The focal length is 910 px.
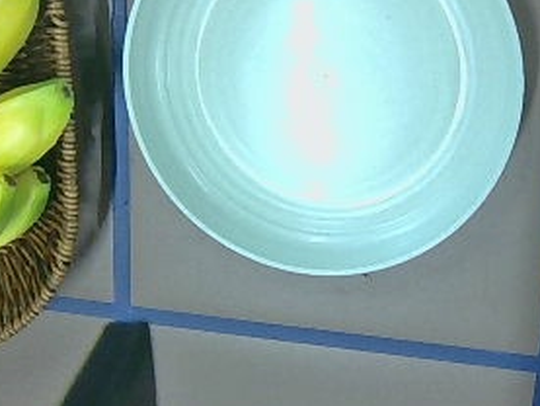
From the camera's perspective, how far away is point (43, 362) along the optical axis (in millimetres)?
560

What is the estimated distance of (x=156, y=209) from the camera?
0.51 m

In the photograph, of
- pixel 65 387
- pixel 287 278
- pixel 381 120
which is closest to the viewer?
pixel 381 120

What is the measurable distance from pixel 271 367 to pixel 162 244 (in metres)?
0.09

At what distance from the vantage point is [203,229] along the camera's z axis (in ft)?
1.55

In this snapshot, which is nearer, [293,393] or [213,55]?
[213,55]

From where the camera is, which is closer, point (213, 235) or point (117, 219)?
point (213, 235)

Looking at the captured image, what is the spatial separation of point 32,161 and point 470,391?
0.26 metres

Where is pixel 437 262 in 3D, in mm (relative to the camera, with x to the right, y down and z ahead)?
(88, 31, 479)

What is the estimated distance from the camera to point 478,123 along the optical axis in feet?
1.42

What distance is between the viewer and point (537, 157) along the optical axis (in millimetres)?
447

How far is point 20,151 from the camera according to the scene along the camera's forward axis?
17.41 inches

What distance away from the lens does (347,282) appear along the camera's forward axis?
0.50m

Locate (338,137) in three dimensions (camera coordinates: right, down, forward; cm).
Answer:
(3.4, -3.3, 46.1)

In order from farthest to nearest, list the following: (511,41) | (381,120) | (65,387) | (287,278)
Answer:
(65,387) → (287,278) → (381,120) → (511,41)

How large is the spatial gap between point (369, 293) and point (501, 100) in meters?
0.13

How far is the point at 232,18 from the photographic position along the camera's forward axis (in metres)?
0.45

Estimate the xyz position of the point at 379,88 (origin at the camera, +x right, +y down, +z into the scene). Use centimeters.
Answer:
(5.4, -5.6, 44.7)

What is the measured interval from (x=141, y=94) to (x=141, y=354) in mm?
334

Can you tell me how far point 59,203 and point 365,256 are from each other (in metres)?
0.16

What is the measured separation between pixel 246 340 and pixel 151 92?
0.15 m

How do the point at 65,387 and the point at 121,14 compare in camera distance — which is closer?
the point at 121,14

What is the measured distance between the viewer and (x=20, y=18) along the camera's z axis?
0.43 meters
